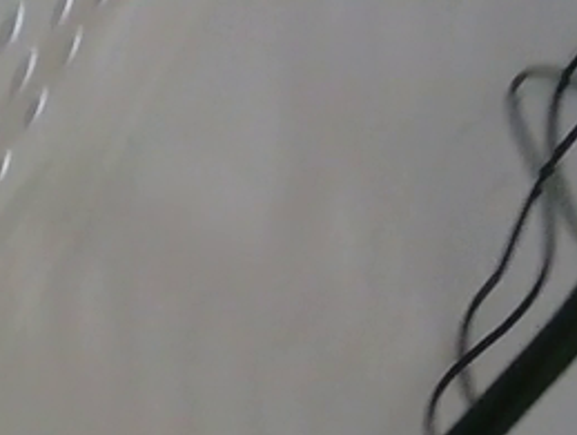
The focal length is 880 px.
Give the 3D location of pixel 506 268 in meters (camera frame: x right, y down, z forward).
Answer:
(0.049, 0.012, 0.204)

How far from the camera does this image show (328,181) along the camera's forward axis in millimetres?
202

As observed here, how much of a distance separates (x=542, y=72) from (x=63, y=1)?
115mm

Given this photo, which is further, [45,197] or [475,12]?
[475,12]

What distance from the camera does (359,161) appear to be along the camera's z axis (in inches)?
8.06

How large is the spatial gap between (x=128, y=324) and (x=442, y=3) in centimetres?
10.7

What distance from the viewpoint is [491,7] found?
22.2 cm

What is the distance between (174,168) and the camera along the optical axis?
0.196 metres

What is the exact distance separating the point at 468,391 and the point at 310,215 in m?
0.052

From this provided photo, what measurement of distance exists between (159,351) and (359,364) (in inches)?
1.72

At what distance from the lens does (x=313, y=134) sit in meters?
0.204

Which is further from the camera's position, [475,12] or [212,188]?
[475,12]

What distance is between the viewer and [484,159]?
211mm

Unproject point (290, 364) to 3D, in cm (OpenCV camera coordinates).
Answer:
(0.0, 3.2, 18.9)

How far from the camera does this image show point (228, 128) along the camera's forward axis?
7.92 inches

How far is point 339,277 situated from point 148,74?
2.46 inches

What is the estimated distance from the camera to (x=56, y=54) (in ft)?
0.572

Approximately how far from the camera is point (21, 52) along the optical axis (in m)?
0.155

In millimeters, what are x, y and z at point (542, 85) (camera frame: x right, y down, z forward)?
(59, -30, 219)

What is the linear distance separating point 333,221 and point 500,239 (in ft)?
0.127
